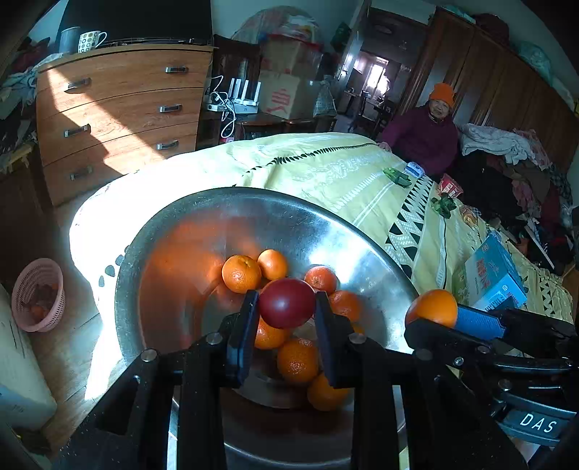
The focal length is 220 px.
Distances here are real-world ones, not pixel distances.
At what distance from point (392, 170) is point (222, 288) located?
2.541 ft

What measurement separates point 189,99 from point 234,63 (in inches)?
25.97

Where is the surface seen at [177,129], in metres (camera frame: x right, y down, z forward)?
(-0.515, -0.515, 0.836)

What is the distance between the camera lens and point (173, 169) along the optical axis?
35.4 cm

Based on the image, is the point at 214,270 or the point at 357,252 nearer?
the point at 214,270

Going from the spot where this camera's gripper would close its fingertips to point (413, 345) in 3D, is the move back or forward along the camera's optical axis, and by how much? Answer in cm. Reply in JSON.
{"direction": "back", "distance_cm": 3.4}

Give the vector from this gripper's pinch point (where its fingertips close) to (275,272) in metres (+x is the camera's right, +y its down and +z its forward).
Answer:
(-0.015, -0.001, 0.114)

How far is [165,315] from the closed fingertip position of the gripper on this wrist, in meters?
0.09

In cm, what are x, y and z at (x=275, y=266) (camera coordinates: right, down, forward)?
(-1.5, 2.8, 24.5)

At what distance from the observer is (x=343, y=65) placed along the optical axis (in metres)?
1.60

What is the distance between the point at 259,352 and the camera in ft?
0.61

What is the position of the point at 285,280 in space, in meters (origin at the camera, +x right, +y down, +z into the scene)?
(-0.002, 0.020, 0.112)

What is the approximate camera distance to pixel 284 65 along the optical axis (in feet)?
3.82

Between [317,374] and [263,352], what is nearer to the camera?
[317,374]

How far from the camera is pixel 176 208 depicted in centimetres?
17.0

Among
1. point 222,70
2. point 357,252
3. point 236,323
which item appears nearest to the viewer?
point 236,323

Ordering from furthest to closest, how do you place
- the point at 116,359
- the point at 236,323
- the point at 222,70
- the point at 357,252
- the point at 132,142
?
1. the point at 222,70
2. the point at 132,142
3. the point at 357,252
4. the point at 116,359
5. the point at 236,323

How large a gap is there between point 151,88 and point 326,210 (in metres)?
0.88

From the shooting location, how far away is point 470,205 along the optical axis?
3.875 ft

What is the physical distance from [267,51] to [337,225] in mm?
1613

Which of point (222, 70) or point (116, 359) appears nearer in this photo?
point (116, 359)

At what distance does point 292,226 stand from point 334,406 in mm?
205

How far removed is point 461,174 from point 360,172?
1.19 m

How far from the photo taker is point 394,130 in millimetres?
1377

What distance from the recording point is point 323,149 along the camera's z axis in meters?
0.67

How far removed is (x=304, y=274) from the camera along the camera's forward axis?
0.904 ft

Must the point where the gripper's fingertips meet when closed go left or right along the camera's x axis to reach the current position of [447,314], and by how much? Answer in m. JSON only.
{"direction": "right", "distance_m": 0.090}
